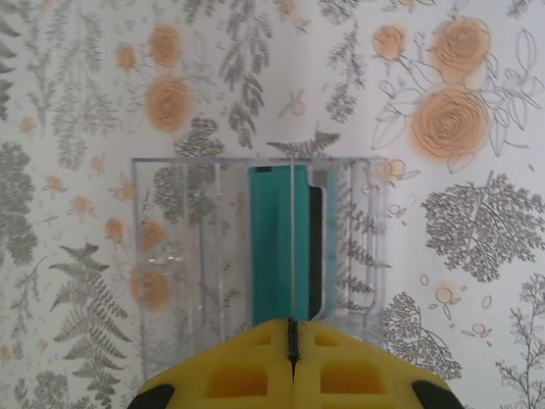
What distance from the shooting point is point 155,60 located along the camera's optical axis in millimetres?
286

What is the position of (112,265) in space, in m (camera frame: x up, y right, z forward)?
(-0.052, -0.137, 0.330)

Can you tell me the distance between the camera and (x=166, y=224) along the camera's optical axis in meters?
0.30

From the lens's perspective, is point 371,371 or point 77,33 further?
point 77,33

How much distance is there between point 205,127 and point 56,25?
17.3cm

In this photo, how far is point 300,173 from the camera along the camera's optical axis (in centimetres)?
19.7

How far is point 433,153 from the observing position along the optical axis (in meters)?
0.21

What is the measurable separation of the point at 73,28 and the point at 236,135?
0.586 feet

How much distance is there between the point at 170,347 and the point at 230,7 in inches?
10.30

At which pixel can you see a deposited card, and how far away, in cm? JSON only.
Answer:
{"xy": [277, 240], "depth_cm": 19.3}

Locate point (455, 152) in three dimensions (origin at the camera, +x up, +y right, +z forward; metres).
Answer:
(0.029, 0.101, 0.207)

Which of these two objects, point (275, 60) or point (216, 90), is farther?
point (216, 90)

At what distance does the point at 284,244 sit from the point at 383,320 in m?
0.09

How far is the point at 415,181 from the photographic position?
0.716 feet

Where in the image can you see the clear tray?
(184, 250)

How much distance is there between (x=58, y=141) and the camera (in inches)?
13.40

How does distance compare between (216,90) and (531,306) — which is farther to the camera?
(216,90)

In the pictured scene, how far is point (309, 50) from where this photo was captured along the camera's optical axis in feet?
0.77

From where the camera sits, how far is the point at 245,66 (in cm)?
25.5
